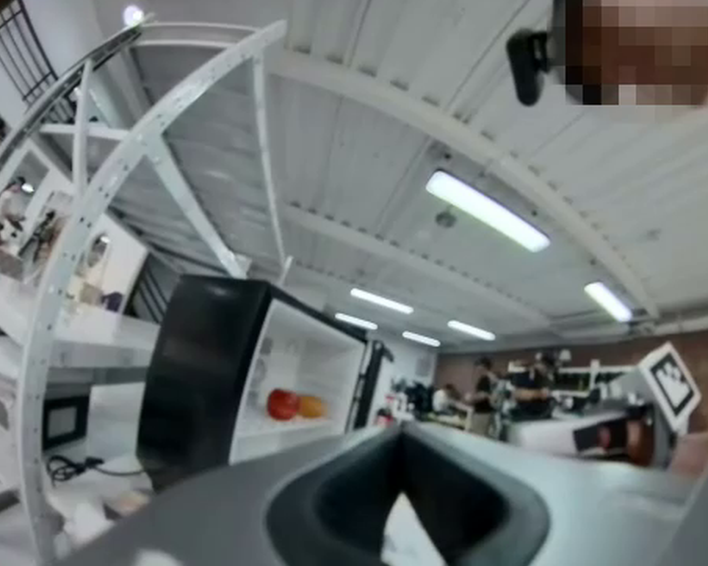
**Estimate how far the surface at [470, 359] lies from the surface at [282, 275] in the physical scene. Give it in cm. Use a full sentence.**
The distance from the surface at [282, 275] to the surface at [470, 359] is 468 centimetres.

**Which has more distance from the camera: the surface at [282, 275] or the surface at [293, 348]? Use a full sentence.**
Between the surface at [293, 348] and the surface at [282, 275], the one lying at greater depth is the surface at [282, 275].

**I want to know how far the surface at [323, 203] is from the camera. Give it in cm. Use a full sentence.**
Judging by eye, the surface at [323, 203] is 288 centimetres from the camera.

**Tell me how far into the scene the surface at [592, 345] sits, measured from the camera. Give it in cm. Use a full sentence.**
The surface at [592, 345] lies at roughly 282 centimetres from the camera.

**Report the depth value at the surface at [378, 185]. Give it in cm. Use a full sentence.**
Seen from the camera, the surface at [378, 185] lies at a depth of 233 centimetres.

